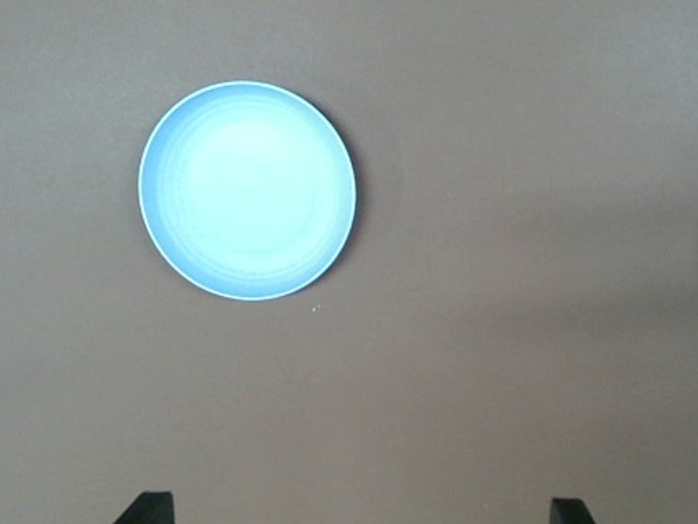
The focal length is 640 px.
what is distance between the spot at (x=654, y=322) and the blue plate at pixel (x=248, y=189)
I need it in cm. A rough figure will do. Just the number.
Answer: 42
How far away does the blue plate at pixel (x=248, y=189) sit from the point where this was shot? I need it in cm. A rough figure will do. Just the number.
Answer: 61
Estimate depth: the spot at (x=685, y=188). I need it in cm. A rough figure will do. Just the number.
Answer: 58
what is distance between the spot at (x=304, y=263) and the spot at (x=685, y=468)
I need it in cm. A rough figure will do. Just the number.
Answer: 45
How far does the camera sit from the spot at (x=654, y=322)? I need it in cm. A rough figure will do. Just the number.
Answer: 61
Quick one: depth of the spot at (x=304, y=263)? I need it in cm. A rough figure will do. Just the number.
Answer: 61
Tell me how far into the scene the spot at (x=68, y=32) sits, measured from the camera. I need it in cm. A rough figure will do. Just the number.
Answer: 61
